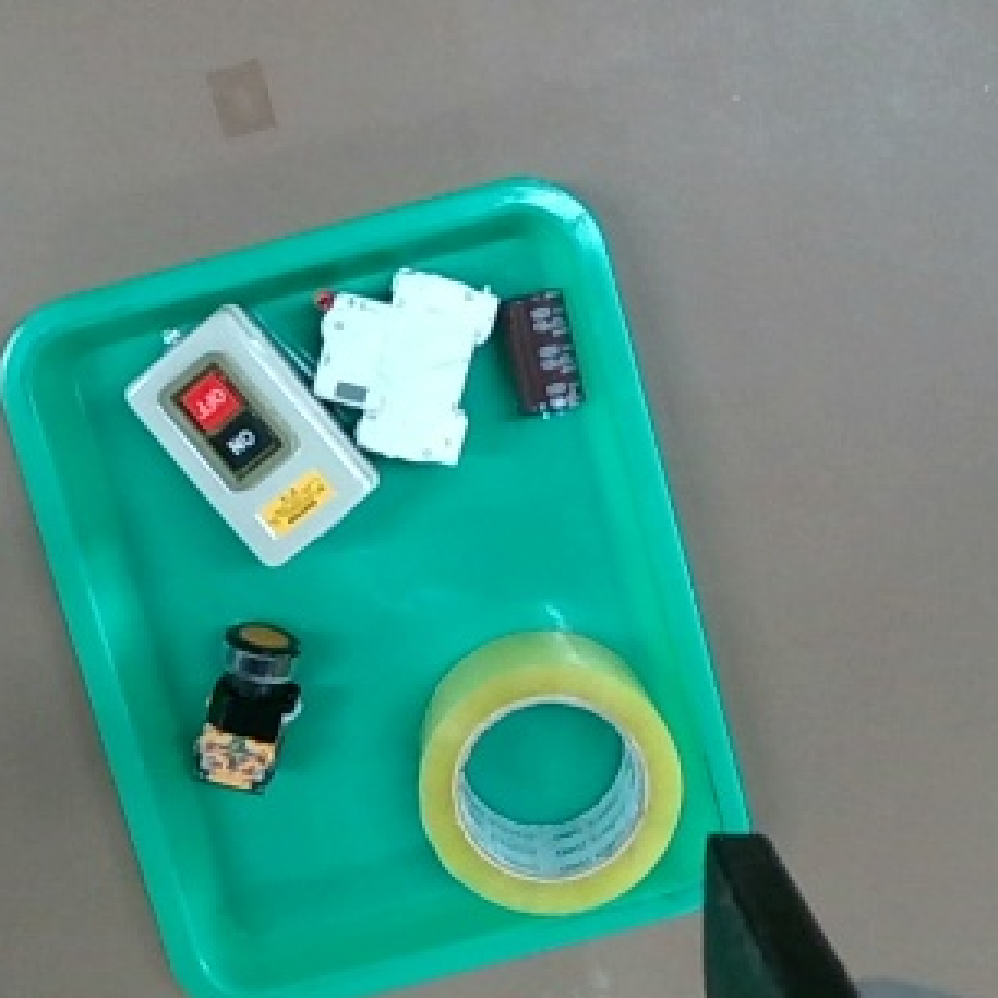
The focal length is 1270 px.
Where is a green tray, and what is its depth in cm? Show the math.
Pixel: (299, 894)
Edge pixels: (280, 239), (474, 966)
Span in the image = √((474 − 280)² + (966 − 239)²) = 752 px
Physical span ≈ 33.2 cm
Depth = focal length × physical span / span in the image = 1270 × 33.2 / 752 = 56.1 cm
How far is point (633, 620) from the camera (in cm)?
57.1
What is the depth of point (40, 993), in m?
0.588
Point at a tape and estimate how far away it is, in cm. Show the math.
Pixel: (541, 868)
Edge pixels: (551, 633), (551, 914)
Span in the image = 914 − 633 = 281 px
Physical span ≈ 11.7 cm
Depth = focal length × physical span / span in the image = 1270 × 11.7 / 281 = 52.9 cm
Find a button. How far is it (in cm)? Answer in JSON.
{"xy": [214, 400], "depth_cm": 50.9}
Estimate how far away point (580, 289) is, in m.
0.536
